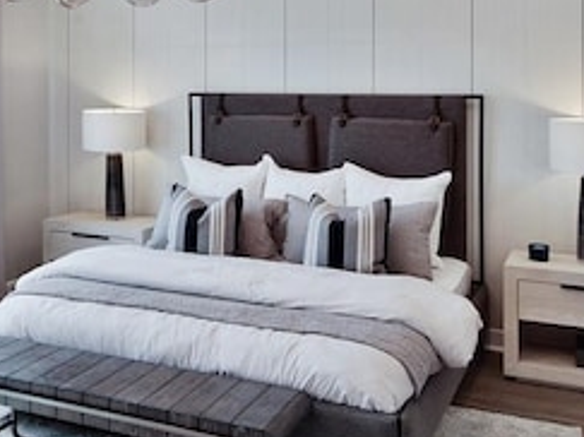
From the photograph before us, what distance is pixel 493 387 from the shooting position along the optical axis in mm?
4113

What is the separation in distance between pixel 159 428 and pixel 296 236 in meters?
1.56

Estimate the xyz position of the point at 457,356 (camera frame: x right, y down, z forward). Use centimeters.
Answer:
(63, 53, 323)

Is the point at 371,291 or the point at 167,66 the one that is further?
the point at 167,66

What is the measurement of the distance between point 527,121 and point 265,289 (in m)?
1.89

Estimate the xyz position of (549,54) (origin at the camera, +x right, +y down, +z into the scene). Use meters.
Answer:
(1.36, -0.88, 4.35)

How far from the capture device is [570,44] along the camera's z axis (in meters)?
4.30

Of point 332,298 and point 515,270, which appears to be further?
point 515,270

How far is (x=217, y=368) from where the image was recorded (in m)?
2.94

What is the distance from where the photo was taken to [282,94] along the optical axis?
4.91 meters

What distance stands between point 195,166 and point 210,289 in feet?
4.91

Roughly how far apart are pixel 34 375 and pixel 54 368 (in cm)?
9

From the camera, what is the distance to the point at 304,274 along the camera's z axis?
3.57 m

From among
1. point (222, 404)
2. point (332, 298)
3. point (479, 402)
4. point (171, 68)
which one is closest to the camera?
point (222, 404)

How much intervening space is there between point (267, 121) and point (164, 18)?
3.53 ft

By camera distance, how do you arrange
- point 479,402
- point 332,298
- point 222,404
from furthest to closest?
point 479,402 > point 332,298 > point 222,404

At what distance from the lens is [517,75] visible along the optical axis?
442cm

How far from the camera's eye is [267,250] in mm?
4096

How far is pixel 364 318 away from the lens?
10.5 ft

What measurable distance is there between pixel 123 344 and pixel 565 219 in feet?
8.28

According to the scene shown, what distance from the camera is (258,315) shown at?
3200mm

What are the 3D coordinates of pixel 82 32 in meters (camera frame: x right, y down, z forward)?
(-1.47, -1.31, 5.48)

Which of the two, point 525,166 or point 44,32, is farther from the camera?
point 44,32
